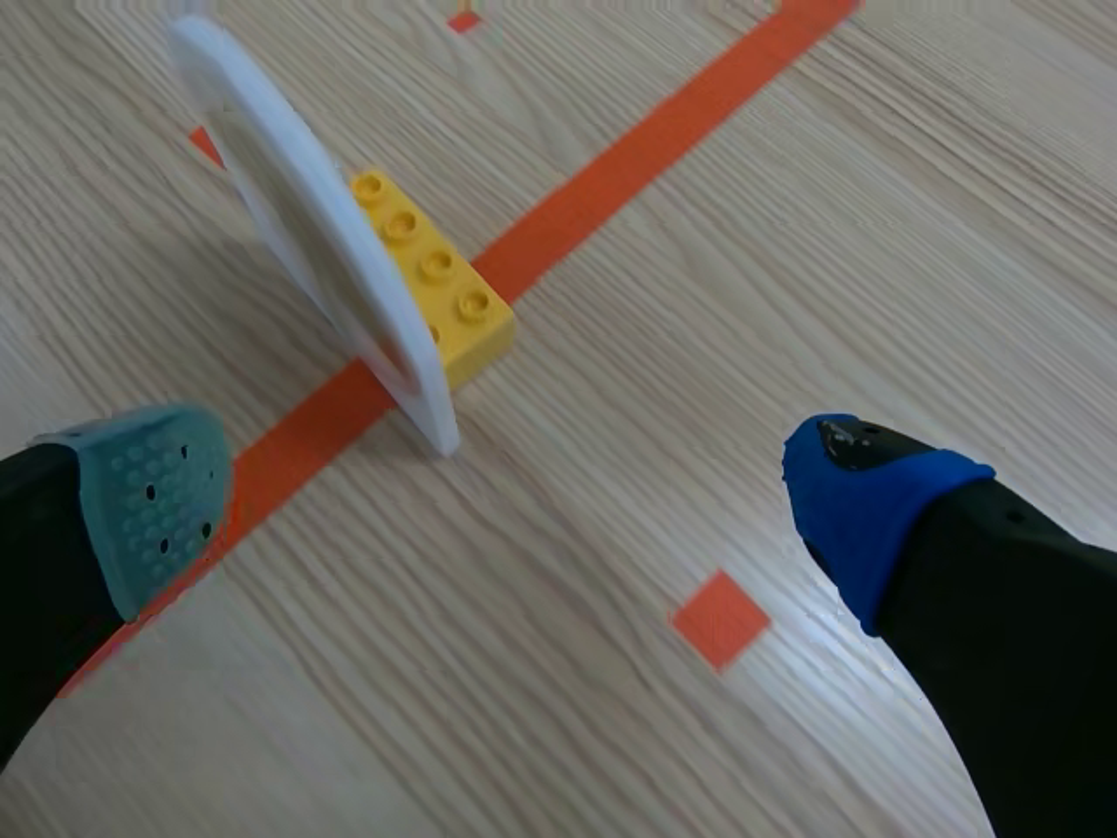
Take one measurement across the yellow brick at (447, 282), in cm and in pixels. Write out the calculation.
Actual size ~ 5.3 cm
Endpoints: (402, 192), (488, 364)
Apparent size = sqrt((488 - 402)**2 + (364 - 192)**2) = 192 px
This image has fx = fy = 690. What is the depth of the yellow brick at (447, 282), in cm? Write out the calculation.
Distance = focal length * actual size / apparent size = 690 * 5.3 / 192 = 19.0 cm
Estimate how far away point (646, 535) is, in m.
0.187
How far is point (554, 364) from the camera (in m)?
0.202
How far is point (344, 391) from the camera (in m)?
0.199
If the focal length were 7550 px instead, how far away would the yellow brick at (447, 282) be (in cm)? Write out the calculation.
Distance = focal length * actual size / apparent size = 7550 * 5.3 / 192 = 208.4 cm
